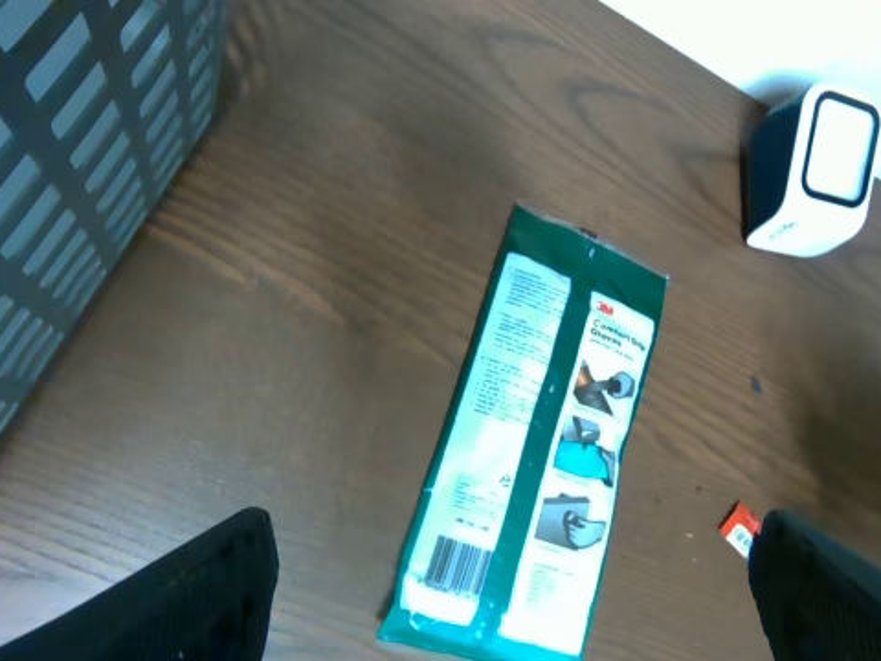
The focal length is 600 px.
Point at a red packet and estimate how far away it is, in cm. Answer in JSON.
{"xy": [738, 529], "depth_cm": 46.1}
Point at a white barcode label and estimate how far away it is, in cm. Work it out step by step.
Location: (457, 568)
Endpoints: (430, 560), (484, 576)
Apparent span = √((484 − 430)² + (576 − 560)²) = 56 px
Actual span ≈ 3.6 cm
Depth = focal length × actual span ÷ apparent span = 600 × 3.6 ÷ 56 = 38.6 cm
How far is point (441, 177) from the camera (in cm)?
42.5
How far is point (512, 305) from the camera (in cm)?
41.7
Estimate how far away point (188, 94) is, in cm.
30.1
